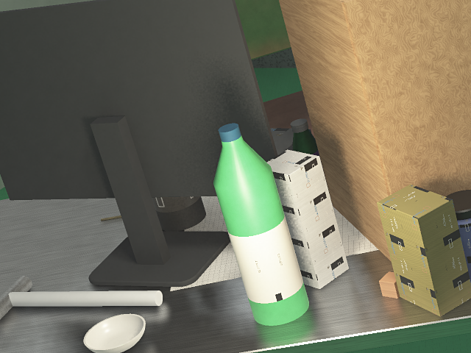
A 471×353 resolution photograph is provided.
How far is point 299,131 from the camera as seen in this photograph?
222.8cm

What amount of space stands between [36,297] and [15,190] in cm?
22.5

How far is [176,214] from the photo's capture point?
2.29m

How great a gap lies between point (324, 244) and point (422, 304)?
0.20m

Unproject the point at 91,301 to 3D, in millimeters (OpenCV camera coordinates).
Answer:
(-238, 207, 2111)

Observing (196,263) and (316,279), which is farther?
(196,263)

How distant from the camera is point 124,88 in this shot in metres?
2.06

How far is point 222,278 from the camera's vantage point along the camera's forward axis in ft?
6.87

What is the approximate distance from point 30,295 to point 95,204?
0.38 m

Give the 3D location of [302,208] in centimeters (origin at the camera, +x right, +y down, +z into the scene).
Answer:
(10.1, 4.8, 192.5)

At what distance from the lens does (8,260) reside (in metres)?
2.38

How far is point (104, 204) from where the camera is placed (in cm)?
250.5

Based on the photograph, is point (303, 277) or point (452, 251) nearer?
point (452, 251)

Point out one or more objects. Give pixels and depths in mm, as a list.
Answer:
- box (309,217): 1938 mm
- block (389,285): 1889 mm

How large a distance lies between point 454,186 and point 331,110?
23.8 cm

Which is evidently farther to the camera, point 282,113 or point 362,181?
point 282,113

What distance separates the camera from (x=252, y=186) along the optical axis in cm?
182.4

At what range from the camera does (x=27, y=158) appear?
87.98 inches
